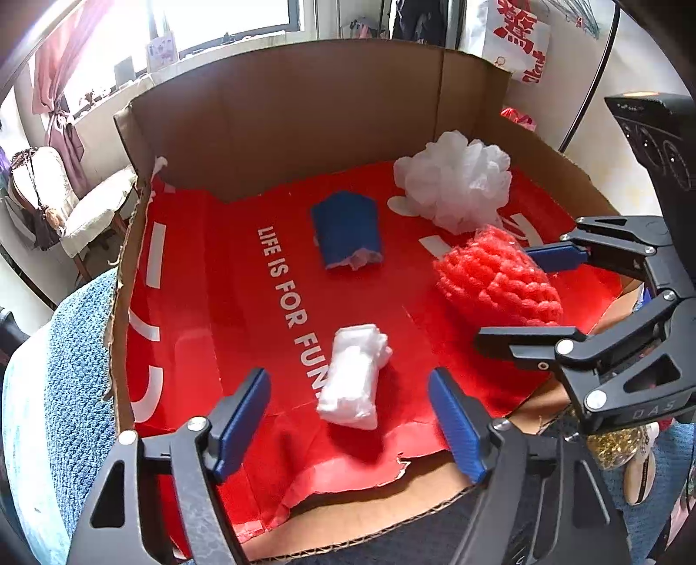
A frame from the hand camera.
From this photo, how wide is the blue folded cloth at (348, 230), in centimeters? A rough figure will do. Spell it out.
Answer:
five centimetres
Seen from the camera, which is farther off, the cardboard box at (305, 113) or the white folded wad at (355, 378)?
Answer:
the cardboard box
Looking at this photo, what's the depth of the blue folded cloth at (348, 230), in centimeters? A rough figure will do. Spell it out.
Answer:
eighteen centimetres
